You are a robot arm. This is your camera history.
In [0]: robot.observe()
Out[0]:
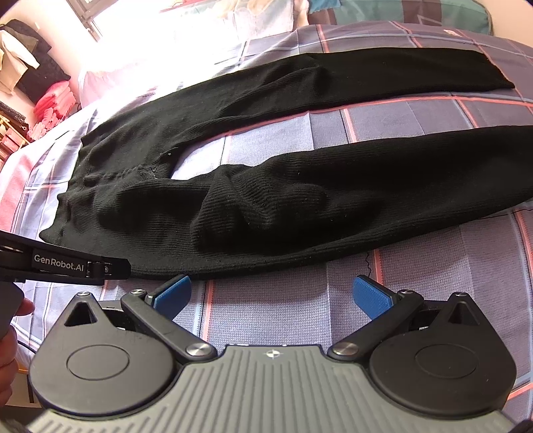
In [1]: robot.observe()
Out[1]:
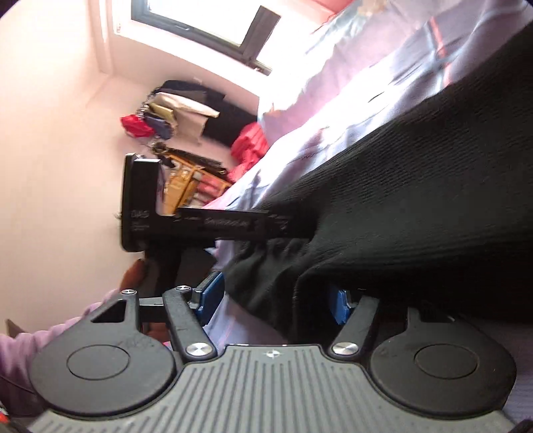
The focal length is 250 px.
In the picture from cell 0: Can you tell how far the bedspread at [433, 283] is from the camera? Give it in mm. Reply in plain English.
Somewhere near 160 mm.
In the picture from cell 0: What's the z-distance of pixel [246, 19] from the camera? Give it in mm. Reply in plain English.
I'd estimate 668 mm.
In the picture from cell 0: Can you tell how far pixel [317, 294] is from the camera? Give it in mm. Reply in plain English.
That's 187 mm.
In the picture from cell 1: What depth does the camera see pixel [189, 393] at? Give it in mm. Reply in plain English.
It's roughly 41 mm from the lens.
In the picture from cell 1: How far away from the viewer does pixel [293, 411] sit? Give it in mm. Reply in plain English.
Its depth is about 37 mm.
